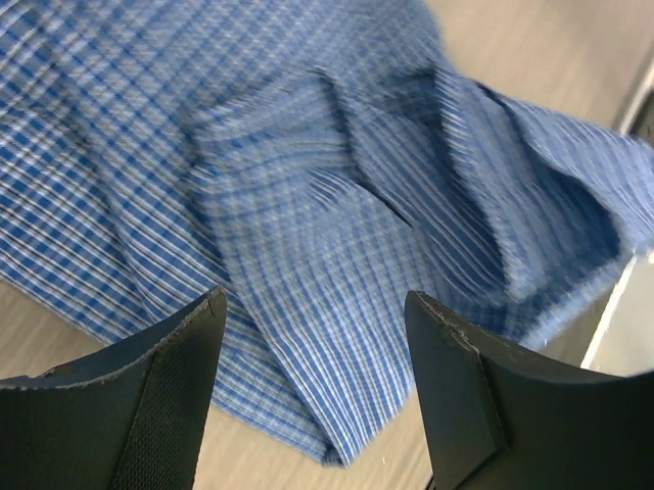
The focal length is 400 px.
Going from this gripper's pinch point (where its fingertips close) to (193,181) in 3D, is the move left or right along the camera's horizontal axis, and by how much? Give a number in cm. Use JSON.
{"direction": "left", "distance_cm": 4.9}

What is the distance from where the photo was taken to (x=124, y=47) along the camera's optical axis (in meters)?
0.146

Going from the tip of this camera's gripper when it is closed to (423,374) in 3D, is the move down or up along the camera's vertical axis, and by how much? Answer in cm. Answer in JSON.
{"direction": "down", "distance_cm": 2.2}

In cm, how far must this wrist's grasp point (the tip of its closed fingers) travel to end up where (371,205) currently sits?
6.4

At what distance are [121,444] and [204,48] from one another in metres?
0.151

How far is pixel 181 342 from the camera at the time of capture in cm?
9.8

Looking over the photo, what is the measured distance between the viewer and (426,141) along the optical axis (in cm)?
20.4

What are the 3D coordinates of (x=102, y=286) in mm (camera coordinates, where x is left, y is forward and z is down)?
(94, 167, 16)

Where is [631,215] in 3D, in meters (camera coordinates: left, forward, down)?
(-0.124, 0.162, -0.013)

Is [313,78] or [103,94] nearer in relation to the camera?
[103,94]

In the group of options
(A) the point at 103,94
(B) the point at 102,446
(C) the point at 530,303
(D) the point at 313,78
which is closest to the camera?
(B) the point at 102,446

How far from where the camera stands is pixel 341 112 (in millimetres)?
198

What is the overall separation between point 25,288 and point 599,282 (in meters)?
0.228

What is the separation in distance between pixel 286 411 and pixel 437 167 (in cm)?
15.3

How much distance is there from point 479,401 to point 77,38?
17.2 centimetres

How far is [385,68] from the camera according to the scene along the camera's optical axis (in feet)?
0.707

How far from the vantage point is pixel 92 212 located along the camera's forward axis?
0.161 metres

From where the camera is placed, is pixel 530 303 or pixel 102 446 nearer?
pixel 102 446

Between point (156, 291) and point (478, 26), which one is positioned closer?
point (156, 291)

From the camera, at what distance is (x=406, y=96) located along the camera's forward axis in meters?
0.211

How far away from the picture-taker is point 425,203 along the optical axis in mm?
201

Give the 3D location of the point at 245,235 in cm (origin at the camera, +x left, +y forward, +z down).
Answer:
(3.4, 16.7, -0.5)

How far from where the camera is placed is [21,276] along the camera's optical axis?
152 millimetres

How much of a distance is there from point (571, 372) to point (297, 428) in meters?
0.184

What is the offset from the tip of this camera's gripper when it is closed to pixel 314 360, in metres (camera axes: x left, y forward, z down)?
(0.004, 0.056, 0.040)

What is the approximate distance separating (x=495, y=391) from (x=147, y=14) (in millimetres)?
167

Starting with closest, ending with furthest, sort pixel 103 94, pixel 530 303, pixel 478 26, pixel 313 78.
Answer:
pixel 103 94 → pixel 530 303 → pixel 313 78 → pixel 478 26
